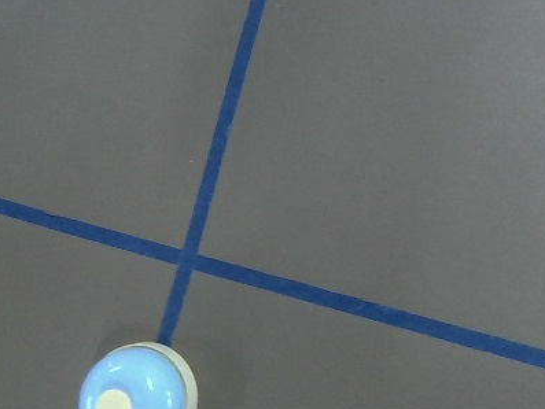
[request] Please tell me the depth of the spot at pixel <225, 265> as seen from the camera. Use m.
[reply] 0.390
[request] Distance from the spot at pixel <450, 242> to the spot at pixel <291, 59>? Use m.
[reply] 0.151
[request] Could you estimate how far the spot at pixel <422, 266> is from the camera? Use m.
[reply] 0.364
